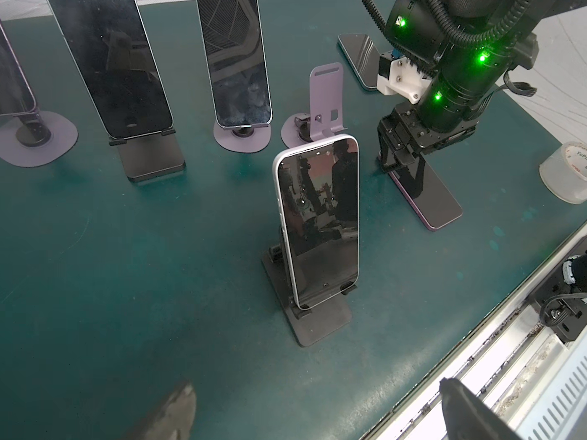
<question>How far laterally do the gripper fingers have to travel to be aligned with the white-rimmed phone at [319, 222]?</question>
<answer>Right: 0.6cm.</answer>
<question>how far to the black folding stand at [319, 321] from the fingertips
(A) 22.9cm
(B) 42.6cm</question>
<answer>A</answer>
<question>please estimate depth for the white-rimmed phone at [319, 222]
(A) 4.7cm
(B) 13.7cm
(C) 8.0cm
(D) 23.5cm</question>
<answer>D</answer>
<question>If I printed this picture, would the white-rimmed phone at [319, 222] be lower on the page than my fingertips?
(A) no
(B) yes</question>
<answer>A</answer>
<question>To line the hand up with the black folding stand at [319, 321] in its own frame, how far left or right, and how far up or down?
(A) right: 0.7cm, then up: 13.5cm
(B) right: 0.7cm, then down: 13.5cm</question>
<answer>B</answer>
